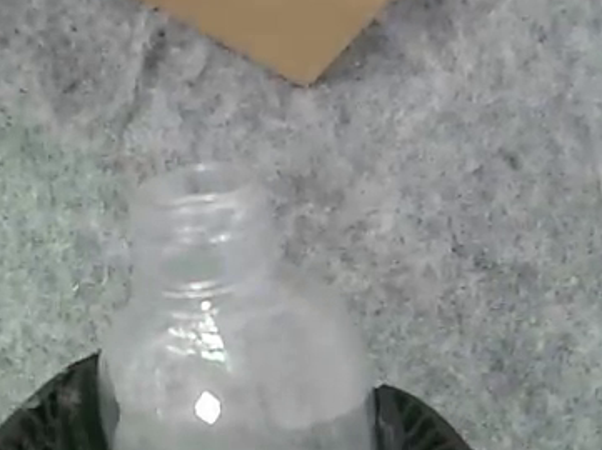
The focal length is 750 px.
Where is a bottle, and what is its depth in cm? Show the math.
Location: (237, 387)
Edges: (106, 430), (371, 413)
Apparent span = √((371 - 106)² + (430 - 413)²) = 266 px
Real span ≈ 4.6 cm
Depth = focal length · real span / apparent span = 750 · 4.6 / 266 = 13.0 cm
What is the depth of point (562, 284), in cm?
18.9
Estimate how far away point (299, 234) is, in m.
0.178
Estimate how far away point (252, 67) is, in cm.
17.9
